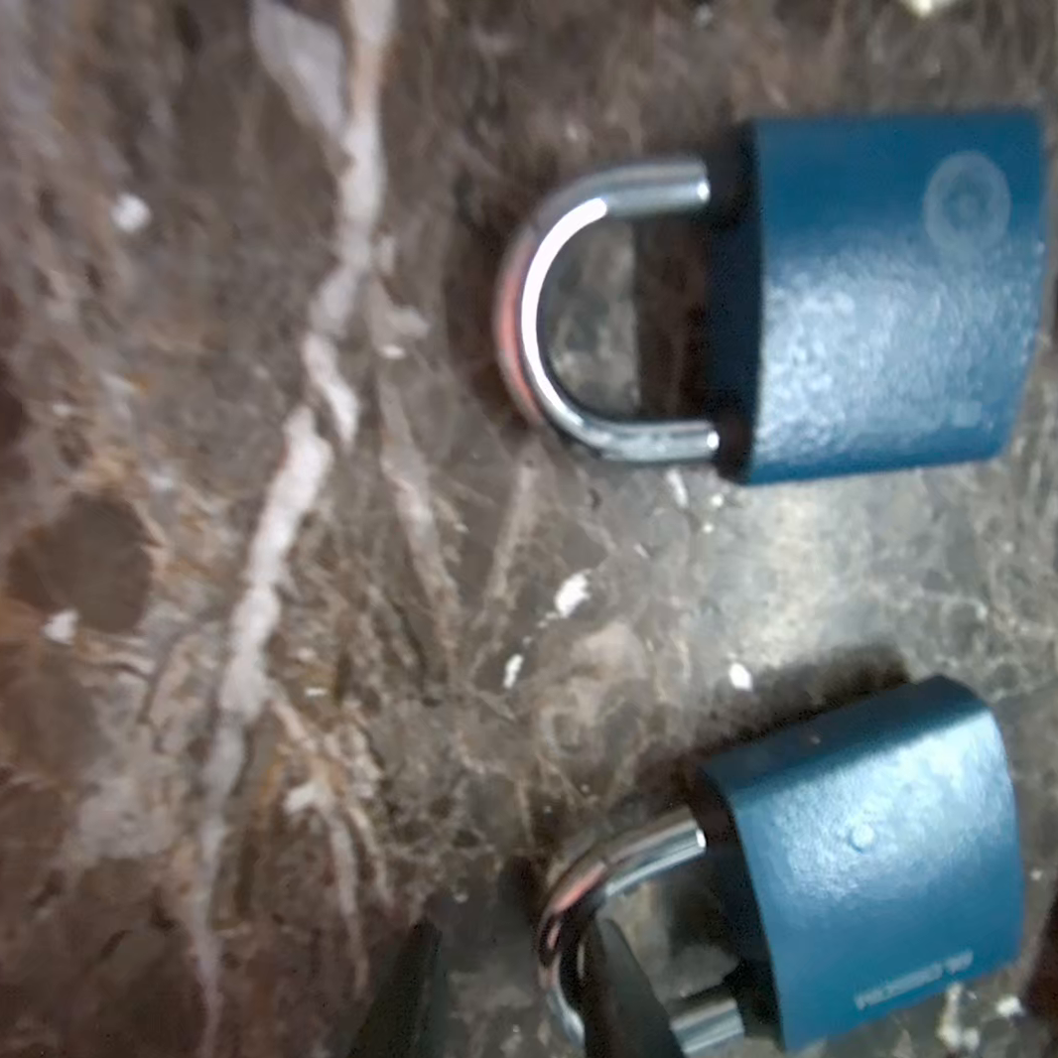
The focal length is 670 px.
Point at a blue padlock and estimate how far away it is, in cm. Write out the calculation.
Pixel: (876, 254)
Endpoints: (495, 311), (1042, 290)
Apparent size = √((1042 − 495)² + (311 − 290)²) = 547 px
Actual size ≈ 6.3 cm
Depth = focal length × actual size ÷ apparent size = 670 × 6.3 ÷ 547 = 7.7 cm
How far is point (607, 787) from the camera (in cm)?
10.0
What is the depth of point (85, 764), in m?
0.088
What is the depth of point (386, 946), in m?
0.101
